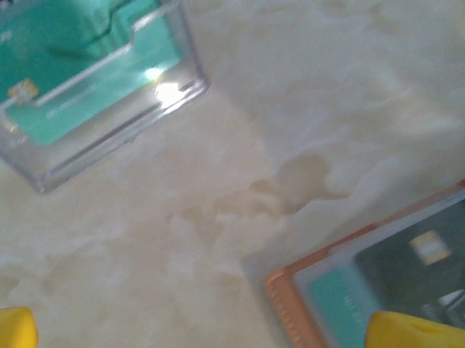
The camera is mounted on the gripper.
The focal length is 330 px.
- fingertips to the teal card at pixel x=36, y=44 along approach axis: 86 millimeters.
- the teal card at pixel x=36, y=44 up/down from approach axis (gripper frame): 72 millimeters up.
- the teal card at pixel x=36, y=44 lateral side: Left.
